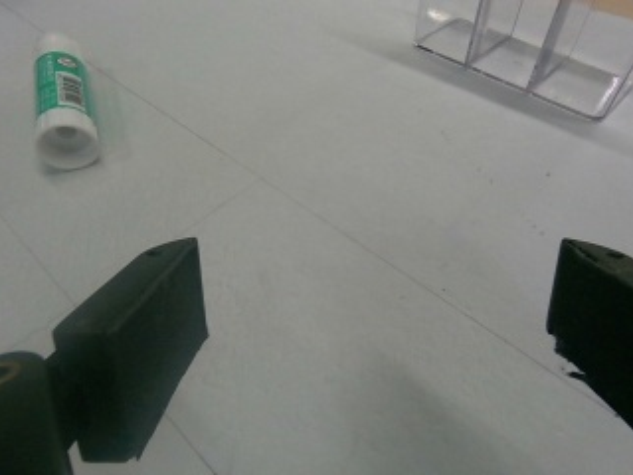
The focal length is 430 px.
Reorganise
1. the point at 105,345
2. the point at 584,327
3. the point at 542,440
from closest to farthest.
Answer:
the point at 105,345 → the point at 584,327 → the point at 542,440

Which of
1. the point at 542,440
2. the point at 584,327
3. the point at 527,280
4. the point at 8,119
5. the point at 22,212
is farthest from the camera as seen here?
the point at 8,119

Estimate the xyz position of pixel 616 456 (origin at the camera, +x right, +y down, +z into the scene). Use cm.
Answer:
(9.1, 6.7, 12.5)

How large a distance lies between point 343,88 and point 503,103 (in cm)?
9.3

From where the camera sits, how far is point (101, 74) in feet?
0.884

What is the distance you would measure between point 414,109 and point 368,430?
174 mm

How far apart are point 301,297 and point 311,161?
0.259ft

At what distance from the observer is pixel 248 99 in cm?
24.9

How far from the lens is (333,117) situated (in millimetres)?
237

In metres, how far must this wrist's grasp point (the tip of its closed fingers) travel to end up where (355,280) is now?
0.057

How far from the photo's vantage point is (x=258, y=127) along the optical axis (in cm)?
23.2

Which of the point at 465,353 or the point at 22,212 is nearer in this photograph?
the point at 465,353

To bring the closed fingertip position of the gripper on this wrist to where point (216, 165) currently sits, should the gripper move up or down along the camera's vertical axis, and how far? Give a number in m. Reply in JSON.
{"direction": "up", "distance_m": 0.042}

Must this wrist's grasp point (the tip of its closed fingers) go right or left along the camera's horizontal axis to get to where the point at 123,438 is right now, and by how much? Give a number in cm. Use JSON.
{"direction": "left", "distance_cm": 4.4}

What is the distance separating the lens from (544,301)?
0.522 ft

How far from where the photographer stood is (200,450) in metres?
0.130

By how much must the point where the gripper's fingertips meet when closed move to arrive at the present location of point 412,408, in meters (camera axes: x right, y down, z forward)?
(0.016, 0.048, 0.024)

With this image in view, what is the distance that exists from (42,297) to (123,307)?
4.84 inches

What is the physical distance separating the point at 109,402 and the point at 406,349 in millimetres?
105

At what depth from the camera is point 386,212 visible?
190 mm

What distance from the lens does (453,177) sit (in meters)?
0.204

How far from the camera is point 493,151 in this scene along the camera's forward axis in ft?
0.704

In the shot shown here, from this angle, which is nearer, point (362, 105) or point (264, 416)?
point (264, 416)

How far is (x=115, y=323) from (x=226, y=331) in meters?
0.093

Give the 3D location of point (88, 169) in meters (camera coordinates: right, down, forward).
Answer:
(-0.110, -0.033, 0.214)

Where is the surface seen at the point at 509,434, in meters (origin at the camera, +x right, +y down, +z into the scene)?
(0.060, 0.061, 0.130)
